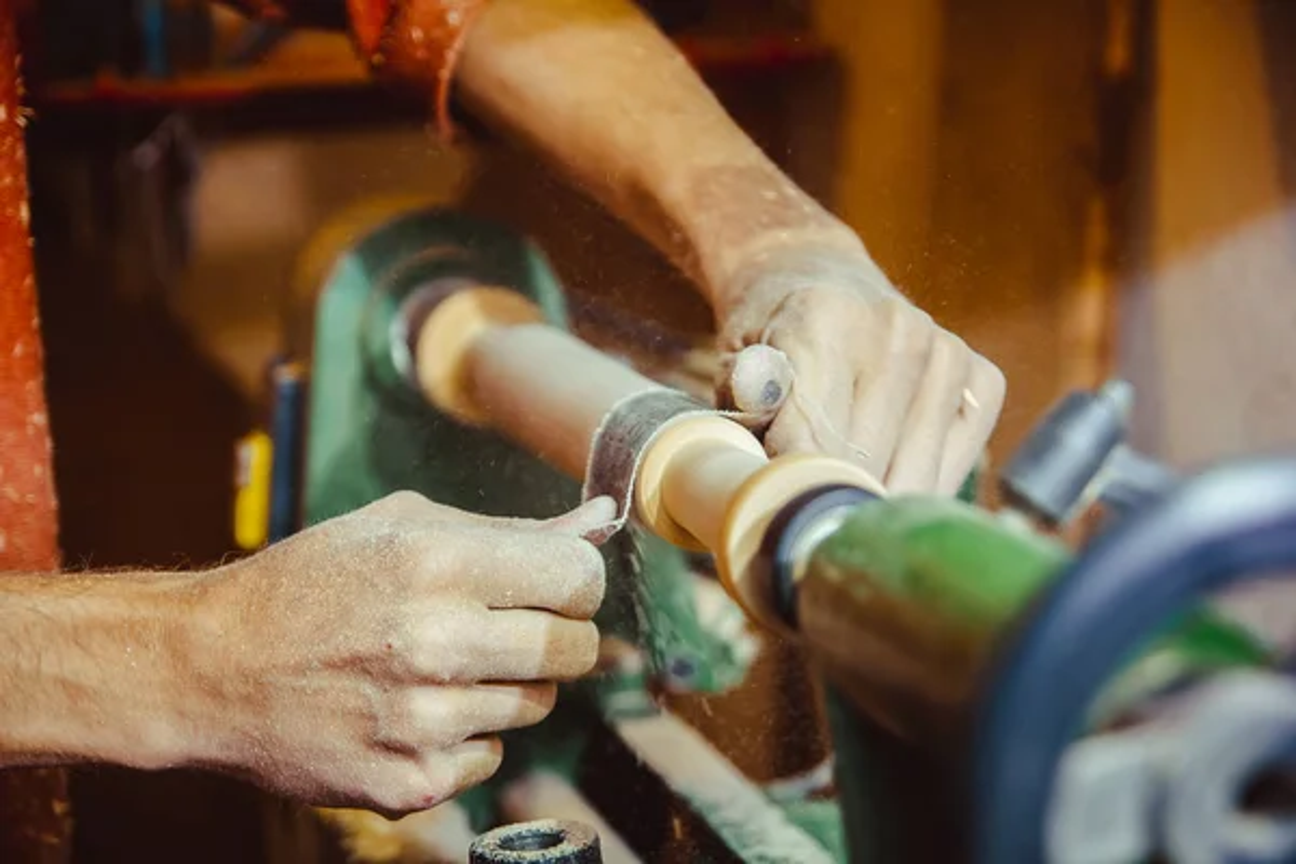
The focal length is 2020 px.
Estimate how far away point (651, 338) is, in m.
1.007
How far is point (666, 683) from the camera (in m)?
1.027
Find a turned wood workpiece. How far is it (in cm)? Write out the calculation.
Position in the image: (584, 413)
Edges: (424, 322), (882, 491)
Size in the image = sqrt((882 - 424)**2 + (491 - 322)**2) = 488 px
Real size ~ 21.0 cm
Depth = focal length * real size / size in the image = 2020 * 21.0 / 488 = 86.9 cm
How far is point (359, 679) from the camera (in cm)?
76.2
